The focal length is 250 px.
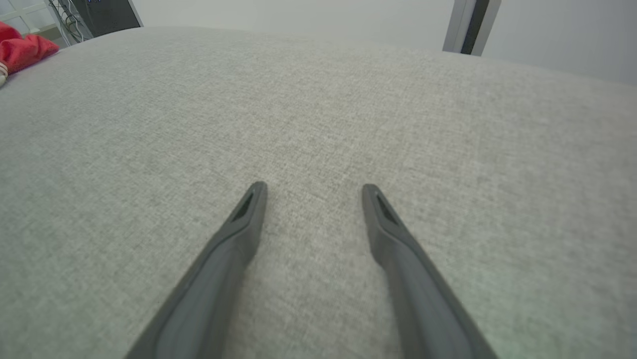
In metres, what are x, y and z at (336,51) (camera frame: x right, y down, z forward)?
(0.017, -0.115, 0.223)

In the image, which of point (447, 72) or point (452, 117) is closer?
point (452, 117)

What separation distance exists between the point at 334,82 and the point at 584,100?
158 millimetres

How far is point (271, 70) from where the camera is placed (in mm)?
199

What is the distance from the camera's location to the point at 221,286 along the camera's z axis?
63mm

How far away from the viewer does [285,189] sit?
0.339ft

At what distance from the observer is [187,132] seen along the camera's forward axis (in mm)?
136

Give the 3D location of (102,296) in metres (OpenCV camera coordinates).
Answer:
(-0.071, 0.039, 0.078)

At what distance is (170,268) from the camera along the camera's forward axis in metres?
0.083

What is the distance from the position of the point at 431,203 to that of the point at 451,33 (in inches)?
19.22

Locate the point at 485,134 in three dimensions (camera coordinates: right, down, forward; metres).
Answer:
(0.085, -0.022, 0.121)

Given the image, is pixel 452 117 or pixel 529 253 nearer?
pixel 529 253

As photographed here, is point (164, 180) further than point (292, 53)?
No

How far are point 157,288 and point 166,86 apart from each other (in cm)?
17.1

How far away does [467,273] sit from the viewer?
0.075m

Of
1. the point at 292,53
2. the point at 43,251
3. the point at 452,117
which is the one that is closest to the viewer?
the point at 43,251

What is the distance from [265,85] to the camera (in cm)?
18.1

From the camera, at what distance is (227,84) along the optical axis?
18.7cm

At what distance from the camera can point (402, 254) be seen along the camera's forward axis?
0.241 ft

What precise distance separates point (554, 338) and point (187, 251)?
0.376ft

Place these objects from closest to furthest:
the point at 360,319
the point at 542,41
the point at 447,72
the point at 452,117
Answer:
the point at 360,319 → the point at 452,117 → the point at 447,72 → the point at 542,41

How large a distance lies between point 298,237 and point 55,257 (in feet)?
0.308

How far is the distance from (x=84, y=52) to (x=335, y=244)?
392mm
